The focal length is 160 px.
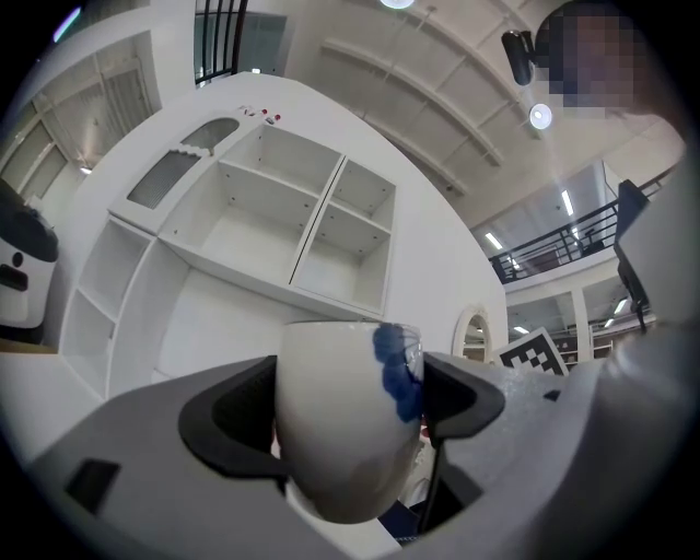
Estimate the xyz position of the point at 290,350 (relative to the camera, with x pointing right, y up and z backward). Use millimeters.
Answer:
(-29, -37, -74)

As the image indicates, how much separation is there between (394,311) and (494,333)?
1.32m

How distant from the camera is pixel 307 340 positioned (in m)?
0.07

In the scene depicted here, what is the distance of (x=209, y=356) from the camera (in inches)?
17.69

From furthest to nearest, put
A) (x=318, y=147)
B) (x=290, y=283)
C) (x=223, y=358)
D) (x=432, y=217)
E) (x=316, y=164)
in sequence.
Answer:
(x=432, y=217)
(x=316, y=164)
(x=318, y=147)
(x=223, y=358)
(x=290, y=283)

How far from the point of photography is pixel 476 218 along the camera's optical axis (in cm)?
415.0

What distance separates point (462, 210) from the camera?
4681 mm

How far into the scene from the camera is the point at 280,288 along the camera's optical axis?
411 mm

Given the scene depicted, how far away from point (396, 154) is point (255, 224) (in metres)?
1.53

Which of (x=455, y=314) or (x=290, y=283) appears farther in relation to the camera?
(x=455, y=314)

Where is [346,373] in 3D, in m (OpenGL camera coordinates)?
(-0.001, -0.040, -0.062)

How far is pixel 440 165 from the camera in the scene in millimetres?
4318

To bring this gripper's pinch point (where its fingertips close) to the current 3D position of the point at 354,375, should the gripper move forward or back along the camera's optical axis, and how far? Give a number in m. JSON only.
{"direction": "back", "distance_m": 0.048}

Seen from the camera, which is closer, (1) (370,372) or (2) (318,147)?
(1) (370,372)

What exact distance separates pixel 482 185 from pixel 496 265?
2.80m

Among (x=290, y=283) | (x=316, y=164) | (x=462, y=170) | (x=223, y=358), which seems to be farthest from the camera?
(x=462, y=170)

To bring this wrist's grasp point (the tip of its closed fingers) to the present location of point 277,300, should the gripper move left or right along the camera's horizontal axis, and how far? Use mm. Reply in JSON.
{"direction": "left", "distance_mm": 287}

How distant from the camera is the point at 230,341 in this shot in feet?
1.63

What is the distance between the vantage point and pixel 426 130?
350.9 centimetres

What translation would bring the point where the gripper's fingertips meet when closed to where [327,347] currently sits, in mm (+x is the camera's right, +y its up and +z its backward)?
(-17, 23, 43)

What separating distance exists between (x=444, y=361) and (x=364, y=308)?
0.40 meters

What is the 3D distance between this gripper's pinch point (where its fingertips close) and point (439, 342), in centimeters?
100.9

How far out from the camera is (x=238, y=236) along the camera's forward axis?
61.0cm

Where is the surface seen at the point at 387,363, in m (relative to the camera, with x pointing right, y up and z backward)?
(0.017, -0.038, -0.065)

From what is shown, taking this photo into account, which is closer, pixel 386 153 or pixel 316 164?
pixel 316 164

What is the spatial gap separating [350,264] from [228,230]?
0.57 meters

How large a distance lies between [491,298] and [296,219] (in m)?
1.90
